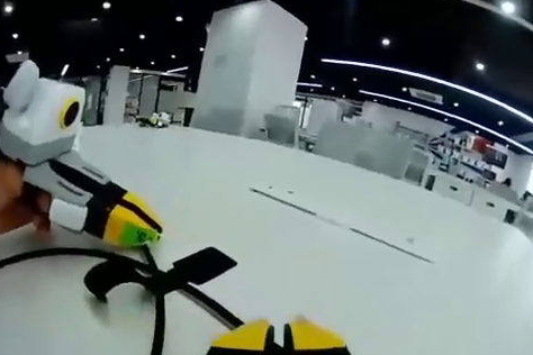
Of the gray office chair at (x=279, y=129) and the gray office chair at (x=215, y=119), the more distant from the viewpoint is the gray office chair at (x=215, y=119).
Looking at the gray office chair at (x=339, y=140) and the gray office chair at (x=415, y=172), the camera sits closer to the gray office chair at (x=339, y=140).
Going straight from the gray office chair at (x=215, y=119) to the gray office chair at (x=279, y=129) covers 0.972 metres.
